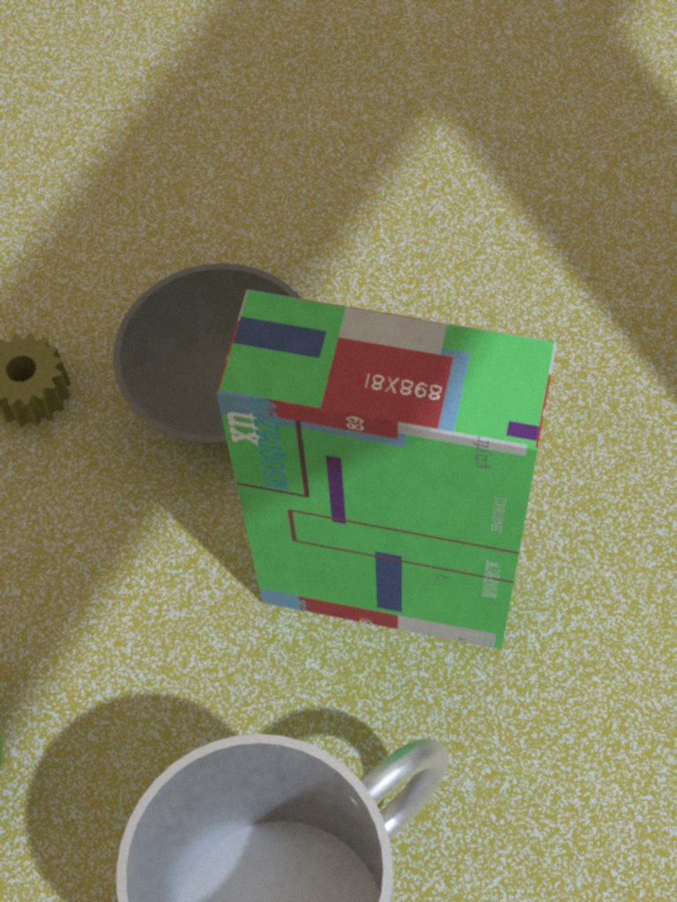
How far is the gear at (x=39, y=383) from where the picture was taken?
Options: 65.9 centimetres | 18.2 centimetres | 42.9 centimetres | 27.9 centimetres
65.9 centimetres
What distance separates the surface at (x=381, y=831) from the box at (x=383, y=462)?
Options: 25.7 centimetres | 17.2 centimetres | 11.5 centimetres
11.5 centimetres
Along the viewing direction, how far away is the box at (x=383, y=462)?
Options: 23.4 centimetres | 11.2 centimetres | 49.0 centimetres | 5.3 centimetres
49.0 centimetres
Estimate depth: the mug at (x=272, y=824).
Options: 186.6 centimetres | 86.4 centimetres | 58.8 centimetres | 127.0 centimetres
58.8 centimetres
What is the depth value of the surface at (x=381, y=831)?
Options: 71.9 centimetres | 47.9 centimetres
47.9 centimetres
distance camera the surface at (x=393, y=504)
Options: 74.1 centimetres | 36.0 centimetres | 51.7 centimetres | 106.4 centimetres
51.7 centimetres
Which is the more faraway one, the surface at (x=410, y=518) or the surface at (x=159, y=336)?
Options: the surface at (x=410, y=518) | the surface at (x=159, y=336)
the surface at (x=159, y=336)
